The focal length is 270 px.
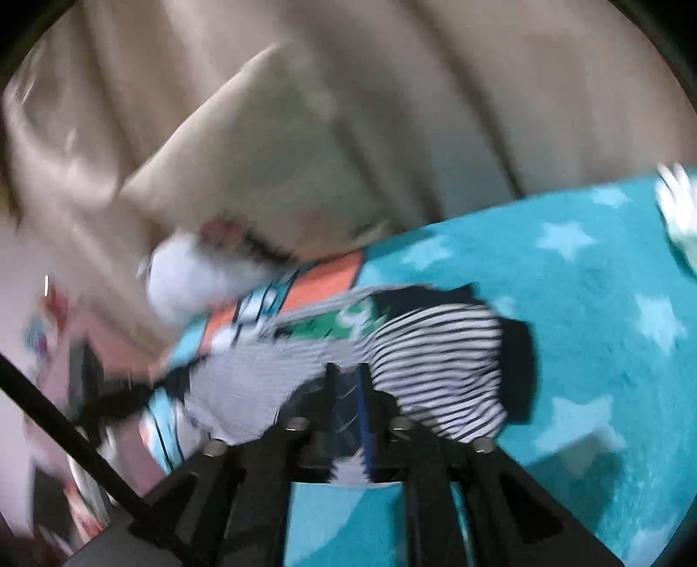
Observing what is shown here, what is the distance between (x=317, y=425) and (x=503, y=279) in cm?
19.5

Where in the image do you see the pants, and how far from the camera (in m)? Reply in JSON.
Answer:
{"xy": [435, 349], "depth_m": 0.164}

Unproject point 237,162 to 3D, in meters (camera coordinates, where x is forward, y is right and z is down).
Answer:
(0.226, -0.105, -0.135)

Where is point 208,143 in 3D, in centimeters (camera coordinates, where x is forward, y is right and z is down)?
(20.7, -13.4, -15.3)

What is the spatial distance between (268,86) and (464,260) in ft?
0.78

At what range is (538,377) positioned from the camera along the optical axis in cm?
13.8

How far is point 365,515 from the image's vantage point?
14.2 centimetres

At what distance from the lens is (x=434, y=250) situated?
27.2 centimetres

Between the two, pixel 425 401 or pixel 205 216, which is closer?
pixel 425 401

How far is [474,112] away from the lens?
7.50 inches

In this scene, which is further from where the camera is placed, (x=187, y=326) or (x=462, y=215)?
(x=187, y=326)

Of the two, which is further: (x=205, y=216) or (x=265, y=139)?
(x=205, y=216)

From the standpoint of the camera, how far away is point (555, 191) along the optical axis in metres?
0.21

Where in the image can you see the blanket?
(587, 349)

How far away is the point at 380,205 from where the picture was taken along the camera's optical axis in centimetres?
32.0

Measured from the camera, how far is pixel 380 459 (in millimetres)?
67

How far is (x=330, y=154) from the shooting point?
242 millimetres

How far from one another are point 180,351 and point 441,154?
67.0 centimetres

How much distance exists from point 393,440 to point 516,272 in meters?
0.19
